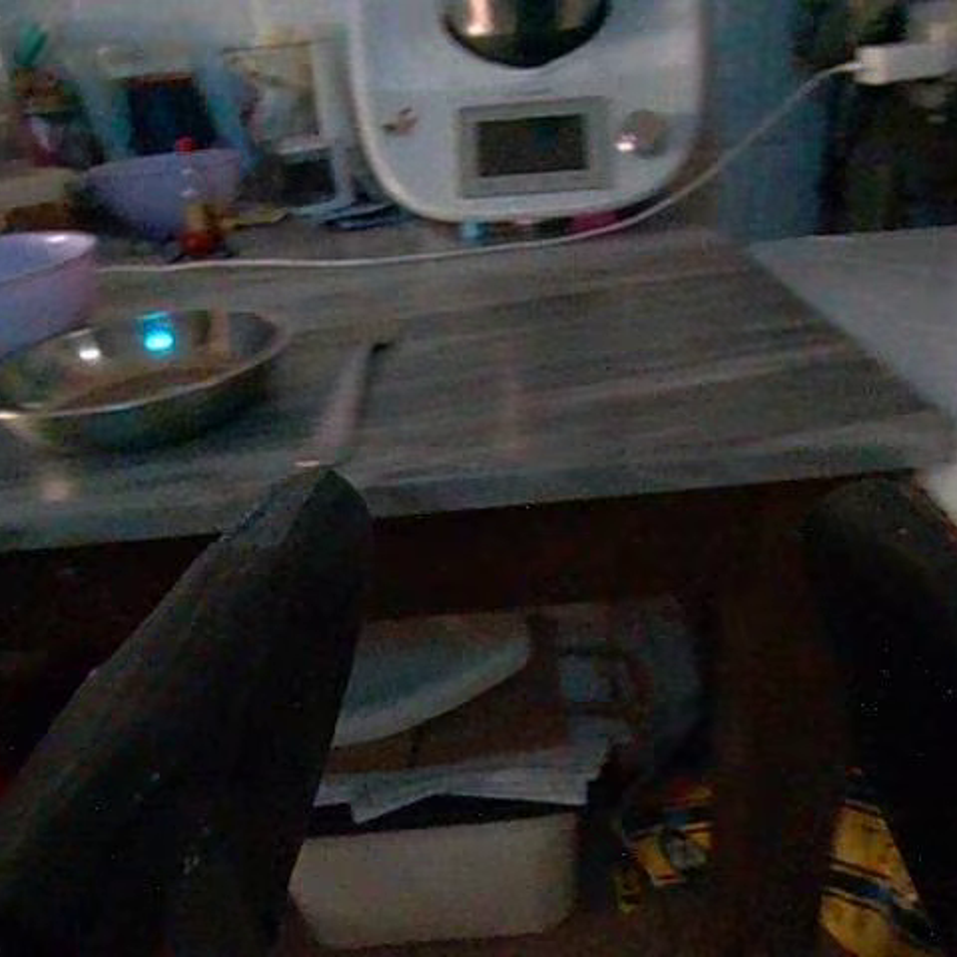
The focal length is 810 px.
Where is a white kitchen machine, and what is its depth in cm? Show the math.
Position in the image: (527, 98)
Endpoints: (355, 112), (702, 112)
Span in the image = 702 - 355 = 347 px
Real span ≈ 28.3 cm
Distance = focal length · real span / span in the image = 810 · 28.3 / 347 = 66.1 cm
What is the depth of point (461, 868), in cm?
80.1
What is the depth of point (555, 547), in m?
0.336
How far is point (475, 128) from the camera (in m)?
0.659
